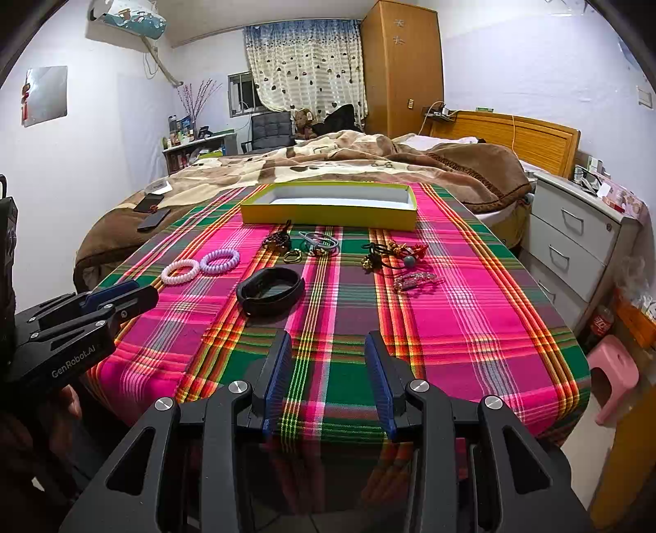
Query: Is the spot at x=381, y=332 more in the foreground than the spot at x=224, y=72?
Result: Yes
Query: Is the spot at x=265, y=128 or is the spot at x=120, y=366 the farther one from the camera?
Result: The spot at x=265, y=128
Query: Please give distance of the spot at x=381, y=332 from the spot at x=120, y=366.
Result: 0.23 m
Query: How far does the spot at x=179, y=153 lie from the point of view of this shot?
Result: 2.16 m
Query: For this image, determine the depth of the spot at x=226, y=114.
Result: 2.28 m
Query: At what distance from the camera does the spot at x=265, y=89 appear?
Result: 2.15 m
